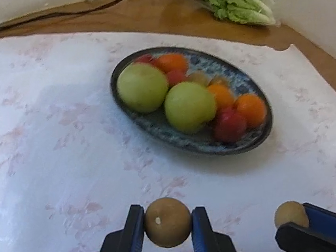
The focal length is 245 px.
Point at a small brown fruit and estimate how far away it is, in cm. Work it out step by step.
Position in the image: (167, 222)
Endpoints: (167, 248), (169, 197)
Size in pixels = √((169 - 167)² + (248 - 197)²) = 51 px
True size ≈ 2.5 cm
Depth = focal length × true size / size in pixels = 245 × 2.5 / 51 = 12.0 cm
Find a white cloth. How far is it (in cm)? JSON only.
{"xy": [17, 138], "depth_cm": 19.0}
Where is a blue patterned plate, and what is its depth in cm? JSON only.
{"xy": [248, 144], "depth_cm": 21.7}
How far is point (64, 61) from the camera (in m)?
0.27
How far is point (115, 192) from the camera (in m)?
0.18
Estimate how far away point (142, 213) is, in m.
0.12
